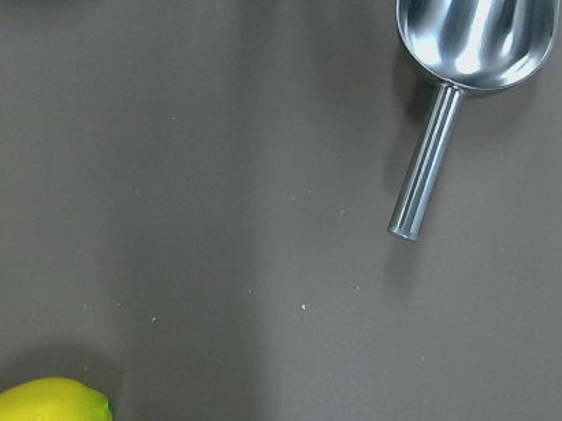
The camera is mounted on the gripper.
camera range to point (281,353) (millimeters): 419
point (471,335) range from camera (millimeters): 410
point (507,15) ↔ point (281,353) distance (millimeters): 261
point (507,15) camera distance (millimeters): 383
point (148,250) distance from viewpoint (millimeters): 424
